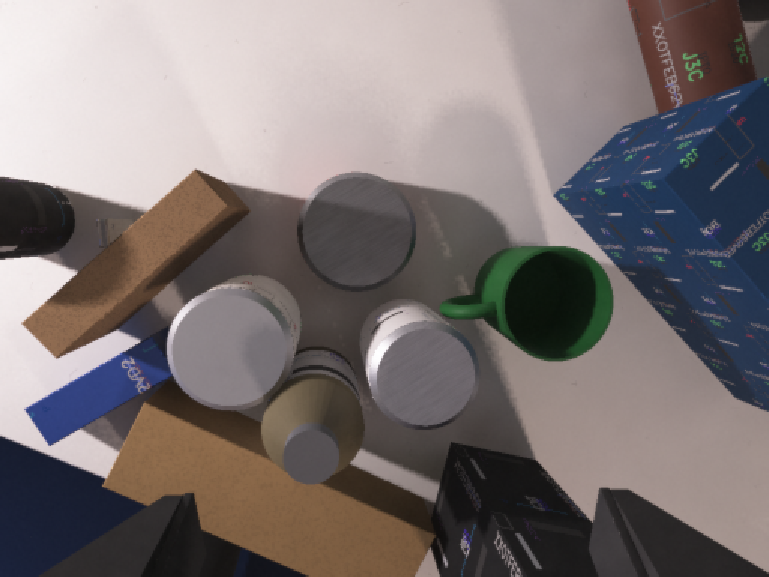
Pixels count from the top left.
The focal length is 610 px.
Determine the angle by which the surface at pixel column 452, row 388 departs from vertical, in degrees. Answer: 90
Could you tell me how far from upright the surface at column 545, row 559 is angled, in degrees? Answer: 0
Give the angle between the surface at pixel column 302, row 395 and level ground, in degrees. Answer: 59
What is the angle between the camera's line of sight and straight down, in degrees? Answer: 8
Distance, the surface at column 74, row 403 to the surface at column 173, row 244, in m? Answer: 0.15
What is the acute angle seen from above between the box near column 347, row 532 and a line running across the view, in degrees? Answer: 27
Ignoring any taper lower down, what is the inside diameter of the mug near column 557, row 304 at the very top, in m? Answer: 0.07
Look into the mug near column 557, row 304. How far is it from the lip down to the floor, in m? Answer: 0.08
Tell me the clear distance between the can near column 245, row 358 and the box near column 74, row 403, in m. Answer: 0.02
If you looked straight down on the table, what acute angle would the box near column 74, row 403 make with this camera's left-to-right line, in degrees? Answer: 30
